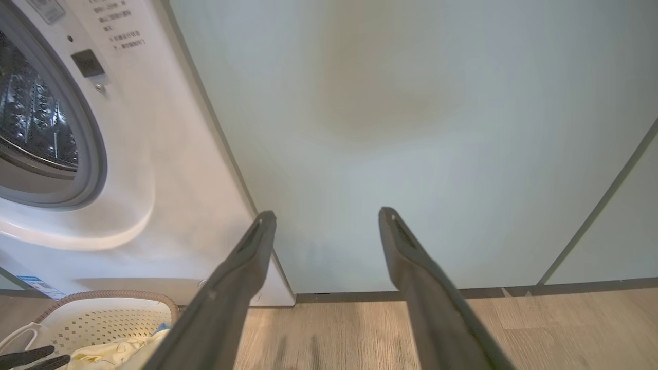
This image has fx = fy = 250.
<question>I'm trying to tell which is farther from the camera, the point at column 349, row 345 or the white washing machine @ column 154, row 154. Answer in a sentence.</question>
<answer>I'd go with the point at column 349, row 345.</answer>
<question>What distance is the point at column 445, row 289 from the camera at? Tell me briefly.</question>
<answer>Somewhere near 68 millimeters.</answer>
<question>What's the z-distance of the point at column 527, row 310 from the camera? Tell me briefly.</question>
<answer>456 millimeters or so.</answer>
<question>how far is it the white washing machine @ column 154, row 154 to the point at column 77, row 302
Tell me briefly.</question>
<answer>Roughly 397 millimeters in a straight line.</answer>
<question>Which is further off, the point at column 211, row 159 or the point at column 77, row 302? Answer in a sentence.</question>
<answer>That would be the point at column 77, row 302.</answer>
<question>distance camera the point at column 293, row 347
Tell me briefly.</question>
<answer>Approximately 457 millimeters.</answer>
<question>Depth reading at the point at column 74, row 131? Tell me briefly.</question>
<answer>266 millimeters, roughly.</answer>
